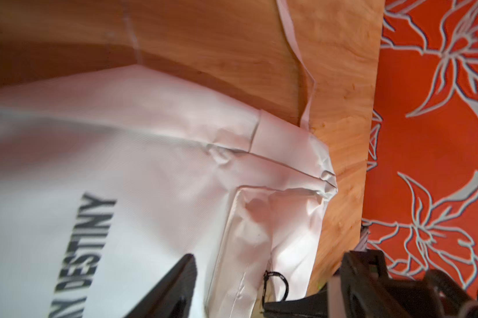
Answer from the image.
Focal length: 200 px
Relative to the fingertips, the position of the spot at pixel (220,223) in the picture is higher.
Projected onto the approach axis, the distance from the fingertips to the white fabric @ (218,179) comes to 10 cm.
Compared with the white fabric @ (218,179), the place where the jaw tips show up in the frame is lower.
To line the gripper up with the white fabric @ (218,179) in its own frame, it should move 5 cm left and 2 cm down.
